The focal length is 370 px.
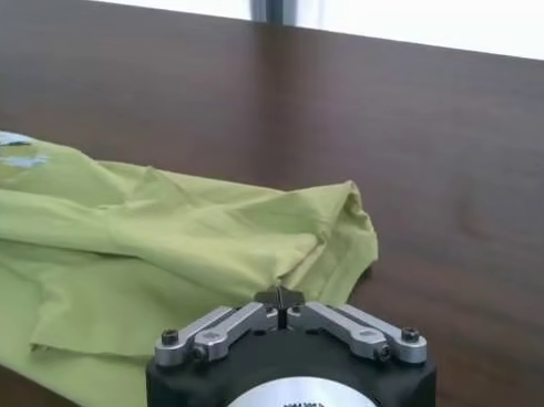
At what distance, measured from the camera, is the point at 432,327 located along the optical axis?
267mm

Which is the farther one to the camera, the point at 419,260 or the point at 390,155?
the point at 390,155

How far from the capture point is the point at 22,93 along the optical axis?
487 mm

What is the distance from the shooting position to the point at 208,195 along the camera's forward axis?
1.061ft

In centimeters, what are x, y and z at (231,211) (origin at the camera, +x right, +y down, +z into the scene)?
(-3.4, 0.7, 30.0)

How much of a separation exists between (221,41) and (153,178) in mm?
331

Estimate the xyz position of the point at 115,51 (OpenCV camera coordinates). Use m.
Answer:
(-0.242, -0.236, 0.560)

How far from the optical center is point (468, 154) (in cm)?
38.5

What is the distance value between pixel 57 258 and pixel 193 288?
11.8 cm

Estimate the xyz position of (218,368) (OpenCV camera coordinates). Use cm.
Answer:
(-2.1, 6.4, 13.9)

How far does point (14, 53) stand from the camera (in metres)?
0.566

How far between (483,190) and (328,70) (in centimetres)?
25.6

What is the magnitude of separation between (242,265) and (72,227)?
141mm

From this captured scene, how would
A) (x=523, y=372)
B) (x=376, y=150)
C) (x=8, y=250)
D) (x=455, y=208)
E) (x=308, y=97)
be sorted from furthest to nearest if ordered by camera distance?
(x=308, y=97) > (x=376, y=150) > (x=455, y=208) > (x=8, y=250) > (x=523, y=372)

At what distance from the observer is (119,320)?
0.262 meters

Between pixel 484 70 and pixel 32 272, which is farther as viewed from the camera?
pixel 484 70

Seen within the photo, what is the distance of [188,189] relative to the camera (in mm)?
327

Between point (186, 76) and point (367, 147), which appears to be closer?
point (367, 147)

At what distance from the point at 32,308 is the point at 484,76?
1.832 feet

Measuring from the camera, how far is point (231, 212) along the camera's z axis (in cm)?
30.0

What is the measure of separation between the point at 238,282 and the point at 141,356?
0.087 m

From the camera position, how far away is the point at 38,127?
0.435m

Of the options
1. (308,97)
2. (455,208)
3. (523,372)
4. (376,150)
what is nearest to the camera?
(523,372)
